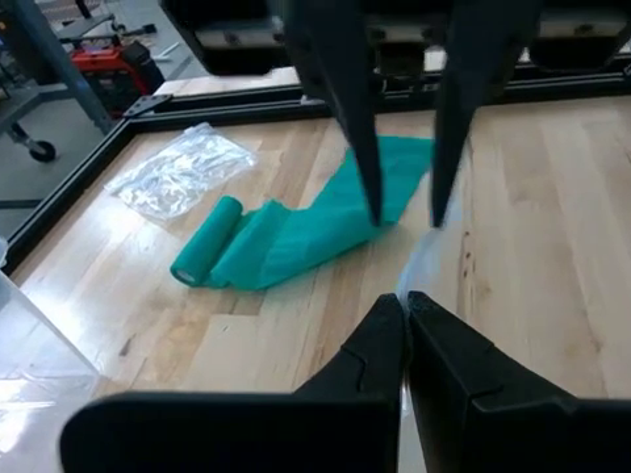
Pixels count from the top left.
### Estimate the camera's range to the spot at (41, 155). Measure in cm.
About 247.1 cm.

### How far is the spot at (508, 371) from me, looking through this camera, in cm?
About 6.2 cm.

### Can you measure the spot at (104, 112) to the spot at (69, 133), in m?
About 0.581 m.

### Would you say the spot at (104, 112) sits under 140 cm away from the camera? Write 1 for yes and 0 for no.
0

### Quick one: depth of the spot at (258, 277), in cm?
About 39.1 cm.

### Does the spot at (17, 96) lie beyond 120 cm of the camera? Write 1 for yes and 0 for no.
1

